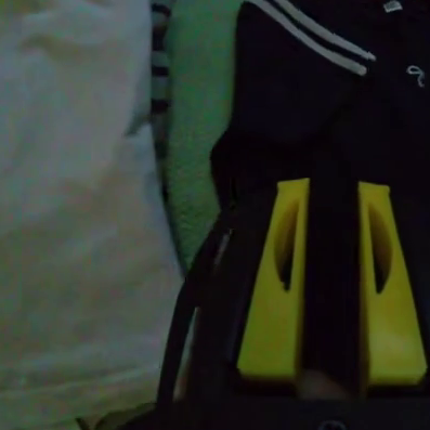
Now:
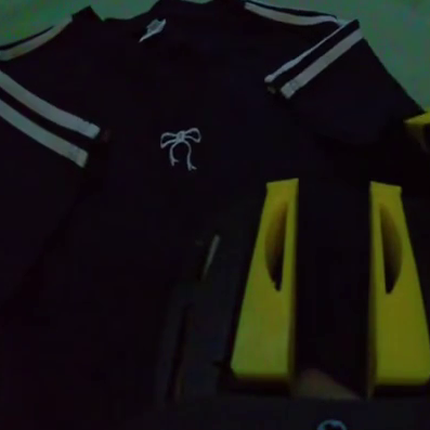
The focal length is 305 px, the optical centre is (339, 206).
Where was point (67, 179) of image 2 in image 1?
[347, 82]
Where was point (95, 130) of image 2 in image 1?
[372, 57]
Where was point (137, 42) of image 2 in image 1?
[383, 12]
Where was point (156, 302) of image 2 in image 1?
[410, 169]
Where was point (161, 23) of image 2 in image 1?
[398, 4]
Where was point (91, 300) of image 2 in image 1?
[364, 157]
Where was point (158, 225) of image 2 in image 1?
[411, 126]
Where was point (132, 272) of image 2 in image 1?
[395, 148]
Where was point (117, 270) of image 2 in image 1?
[385, 144]
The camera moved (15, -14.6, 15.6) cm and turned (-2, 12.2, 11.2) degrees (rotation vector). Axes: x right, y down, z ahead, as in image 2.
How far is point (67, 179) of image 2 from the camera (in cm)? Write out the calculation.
Match in image 1: (347, 82)
Lens distortion: too large to triangulate
Depth by eye ~ 21.5 cm
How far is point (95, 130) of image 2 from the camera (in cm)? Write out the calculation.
Match in image 1: (372, 57)
Lens distortion: too large to triangulate
Depth by eye ~ 23.1 cm
